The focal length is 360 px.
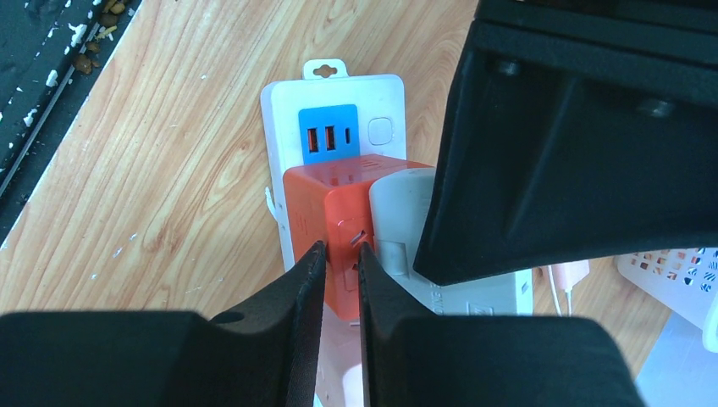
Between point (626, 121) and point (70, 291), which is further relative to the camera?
point (70, 291)

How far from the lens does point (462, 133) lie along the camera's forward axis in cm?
9.4

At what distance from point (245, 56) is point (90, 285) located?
146mm

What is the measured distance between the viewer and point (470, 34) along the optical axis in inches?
3.13

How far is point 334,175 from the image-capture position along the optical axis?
0.16 meters

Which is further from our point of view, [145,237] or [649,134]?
[145,237]

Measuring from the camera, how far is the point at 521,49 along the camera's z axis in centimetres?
7.4

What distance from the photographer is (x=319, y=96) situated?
7.20 inches

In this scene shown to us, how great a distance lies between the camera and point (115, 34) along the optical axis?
0.17 metres

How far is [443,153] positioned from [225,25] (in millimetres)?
150

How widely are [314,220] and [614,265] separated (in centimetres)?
41.9

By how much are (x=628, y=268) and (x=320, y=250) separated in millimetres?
416

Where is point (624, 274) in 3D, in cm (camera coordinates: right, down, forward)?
(30.1, 8.1, 40.3)

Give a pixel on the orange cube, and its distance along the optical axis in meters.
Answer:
(326, 203), 0.141 meters

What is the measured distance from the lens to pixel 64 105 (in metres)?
0.17

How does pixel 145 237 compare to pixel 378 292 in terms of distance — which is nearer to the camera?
pixel 378 292

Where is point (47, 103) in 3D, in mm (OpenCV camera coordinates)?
(-142, -45, 166)

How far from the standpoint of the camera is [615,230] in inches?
3.25
